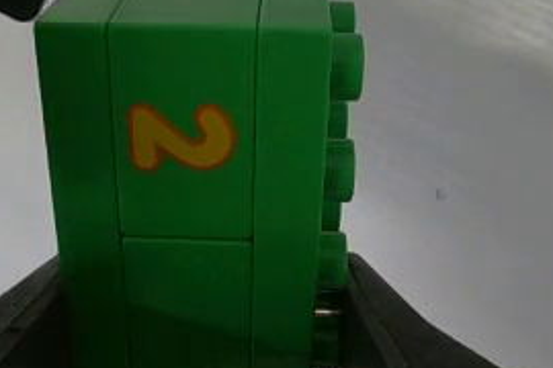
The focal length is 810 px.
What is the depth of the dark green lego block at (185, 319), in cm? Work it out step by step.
Actual size ≈ 1.9 cm
Opposite edges: (128, 319), (248, 319)
Size in pixels = 248 − 128 = 120 px
Depth = focal length × actual size ÷ size in pixels = 810 × 1.9 ÷ 120 = 12.8 cm
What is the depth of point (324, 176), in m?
0.118
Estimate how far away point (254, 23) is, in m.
0.103
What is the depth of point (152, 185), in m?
0.113
